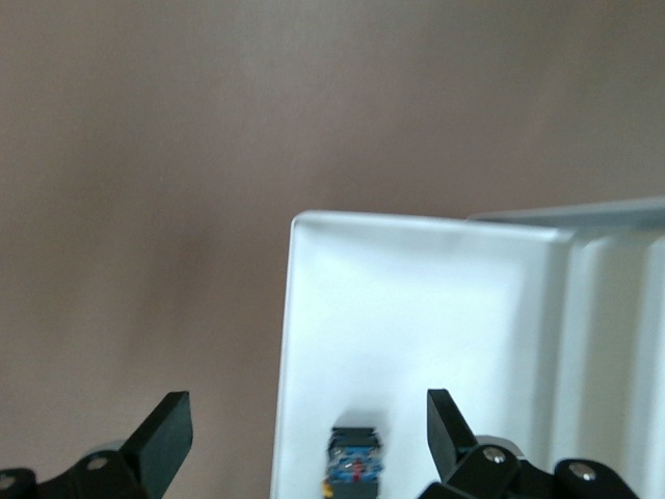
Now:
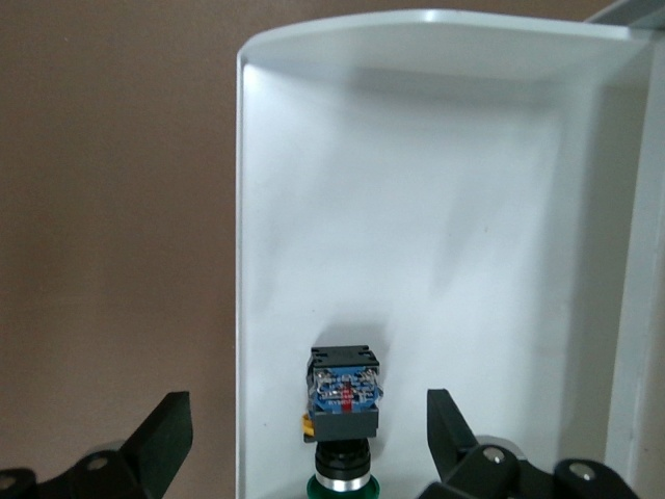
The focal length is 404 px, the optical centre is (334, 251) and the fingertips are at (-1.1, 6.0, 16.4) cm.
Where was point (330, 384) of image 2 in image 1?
[345, 459]
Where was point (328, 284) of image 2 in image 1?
[347, 380]
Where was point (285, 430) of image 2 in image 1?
[309, 491]
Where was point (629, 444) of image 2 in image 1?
out of view
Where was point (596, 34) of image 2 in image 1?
[534, 233]
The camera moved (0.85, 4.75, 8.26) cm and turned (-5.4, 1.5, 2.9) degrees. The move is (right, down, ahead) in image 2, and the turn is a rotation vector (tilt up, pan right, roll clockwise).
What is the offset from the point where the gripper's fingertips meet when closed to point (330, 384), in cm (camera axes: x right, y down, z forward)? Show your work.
Match in image 1: (345, 459)
Lens distortion: small, but the point shifts too little to triangulate reliably
Estimated depth ≈ 19.5 cm
Right of the camera = (x - centre x) · depth / focal length = (330 - 334) · 19.5 / 404 = -0.2 cm
Down from the camera = (y - centre y) · depth / focal length = (384 - 251) · 19.5 / 404 = 6.4 cm
From the fingertips = (right, down, depth) - fingertips = (-0.2, 6.4, 19.5) - (-1.1, 6.0, 16.4) = (0.9, 0.4, 3.1) cm
Is that point where the fingertips would close? no
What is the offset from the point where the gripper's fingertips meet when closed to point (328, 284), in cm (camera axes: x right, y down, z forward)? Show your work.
Match in image 1: (347, 380)
Lens distortion: small
With the camera's turn undone = (347, 380) rotated by (5.4, -1.5, -2.9) degrees = (342, 339)
Shift in y = 339 - 284 = 55 px
Pixels from centre = 339 - 251 = 88 px
Depth = (focal length · move down - pixels from centre · move ahead) / shift = (404 · 4.75 - 88 · 8.26) / 55 = (1919 - 726.88) / 55 = 1192.12 / 55 = 21.7 cm
Right of the camera = (x - centre x) · depth / focal length = (328 - 334) · 21.7 / 404 = -0.3 cm
Down from the camera = (y - centre y) · depth / focal length = (284 - 251) · 21.7 / 404 = 1.8 cm
From the fingertips = (right, down, depth) - fingertips = (-0.3, 1.8, 21.7) - (-1.1, 6.0, 16.4) = (0.8, -4.2, 5.3) cm
Is that point where the fingertips would close? no
